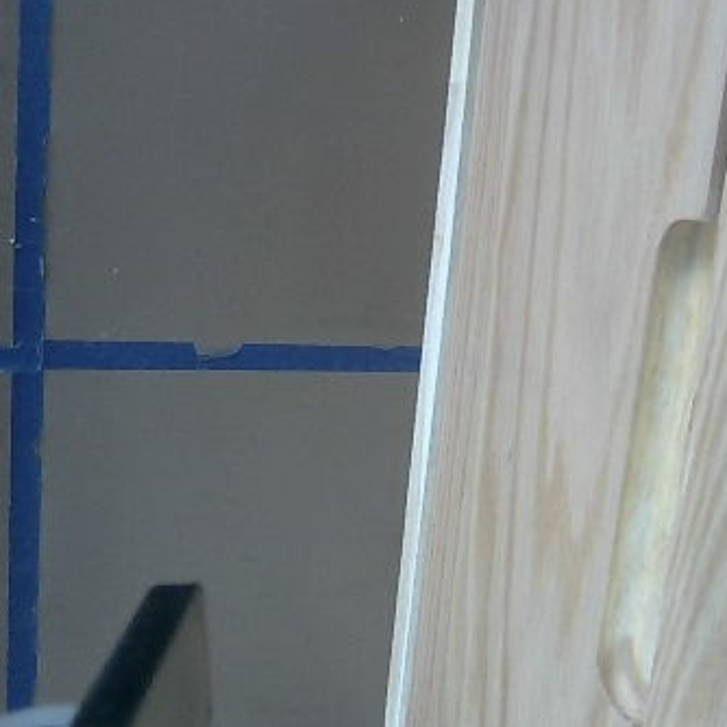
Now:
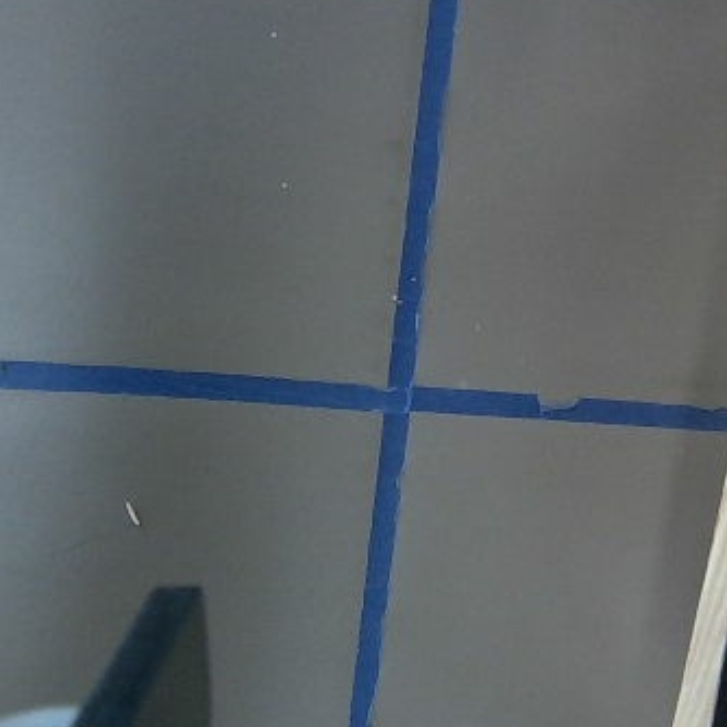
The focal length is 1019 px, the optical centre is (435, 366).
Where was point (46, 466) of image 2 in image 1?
out of view
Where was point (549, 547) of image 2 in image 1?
[224, 511]
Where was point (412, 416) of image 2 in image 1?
[46, 375]
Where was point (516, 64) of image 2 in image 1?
out of view
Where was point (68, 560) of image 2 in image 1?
out of view
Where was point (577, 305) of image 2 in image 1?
[229, 243]
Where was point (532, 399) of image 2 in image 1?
[186, 348]
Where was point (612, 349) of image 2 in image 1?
[273, 290]
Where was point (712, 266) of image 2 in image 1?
[374, 197]
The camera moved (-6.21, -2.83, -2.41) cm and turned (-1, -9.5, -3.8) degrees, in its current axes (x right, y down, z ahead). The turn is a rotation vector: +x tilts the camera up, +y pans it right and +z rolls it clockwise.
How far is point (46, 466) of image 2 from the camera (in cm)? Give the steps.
In image 1: out of view, so can't triangulate
Depth by eye ≈ 35.9 cm
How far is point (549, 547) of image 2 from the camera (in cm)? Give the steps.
In image 1: (224, 511)
Lens distortion: small
Corrected for the turn = (224, 511) rotated by (1, 9.5, 3.8) degrees = (388, 482)
Shift in x = 388 - 549 = -161 px
Pixels from centre = 388 - 435 = -47 px
Depth = (focal length · move right - pixels from centre · move ahead) / shift = (1019 · (-6.21) - (-47) · (-2.41)) / (-161) = (-6327.99 - 113.27) / (-161) = -6441.26 / (-161) = 40.0 cm
